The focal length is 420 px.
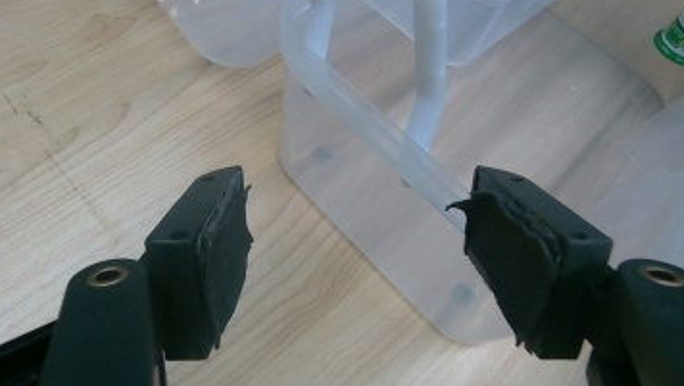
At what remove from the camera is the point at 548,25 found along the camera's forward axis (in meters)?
0.38

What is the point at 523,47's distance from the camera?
0.36 m

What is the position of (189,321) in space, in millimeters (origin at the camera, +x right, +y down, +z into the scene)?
(-29, 24, 77)

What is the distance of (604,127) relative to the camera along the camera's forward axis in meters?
0.33

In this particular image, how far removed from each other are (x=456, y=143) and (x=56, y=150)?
0.827 ft

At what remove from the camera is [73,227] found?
216 millimetres

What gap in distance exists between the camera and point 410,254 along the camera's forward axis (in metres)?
0.24

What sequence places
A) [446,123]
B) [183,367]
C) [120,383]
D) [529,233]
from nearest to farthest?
[120,383]
[529,233]
[183,367]
[446,123]

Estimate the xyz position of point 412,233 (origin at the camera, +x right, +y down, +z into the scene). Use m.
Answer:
(0.038, 0.022, 0.231)

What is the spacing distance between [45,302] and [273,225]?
4.72 inches

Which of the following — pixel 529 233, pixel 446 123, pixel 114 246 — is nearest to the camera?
pixel 529 233

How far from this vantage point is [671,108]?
0.32 m

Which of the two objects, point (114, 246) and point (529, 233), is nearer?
point (529, 233)

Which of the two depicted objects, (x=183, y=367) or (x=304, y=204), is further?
(x=304, y=204)

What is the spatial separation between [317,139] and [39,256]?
0.15m

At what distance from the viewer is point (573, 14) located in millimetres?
397

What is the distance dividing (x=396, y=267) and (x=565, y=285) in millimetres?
168

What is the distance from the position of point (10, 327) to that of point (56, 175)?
3.27 inches

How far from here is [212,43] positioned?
0.29 metres

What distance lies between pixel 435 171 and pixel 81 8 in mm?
282

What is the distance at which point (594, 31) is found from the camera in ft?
1.28

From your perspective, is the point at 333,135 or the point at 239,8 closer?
the point at 333,135

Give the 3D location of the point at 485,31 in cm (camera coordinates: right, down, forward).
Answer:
(4.6, -5.2, 13.5)
